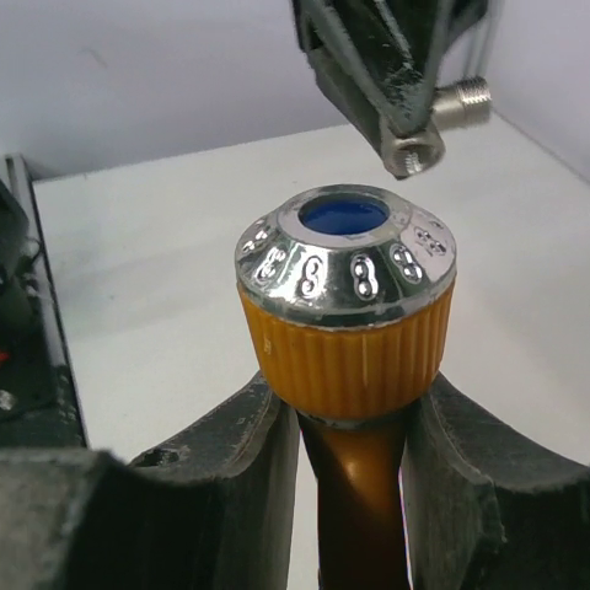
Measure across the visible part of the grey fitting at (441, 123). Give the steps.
Actual size ≈ 4.8 cm
Opposite edges: (381, 157), (490, 97)
Size in the image = √((490 - 381)² + (157 - 97)²) = 124 px
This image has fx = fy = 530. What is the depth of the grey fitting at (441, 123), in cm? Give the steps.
Distance from the camera = focal length · actual size / size in the image = 530 · 4.8 / 124 = 20.5 cm
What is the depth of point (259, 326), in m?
0.092
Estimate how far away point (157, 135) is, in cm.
75.5
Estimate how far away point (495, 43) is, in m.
0.887
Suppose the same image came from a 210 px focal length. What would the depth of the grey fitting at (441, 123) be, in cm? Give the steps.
Distance from the camera = focal length · actual size / size in the image = 210 · 4.8 / 124 = 8.1 cm
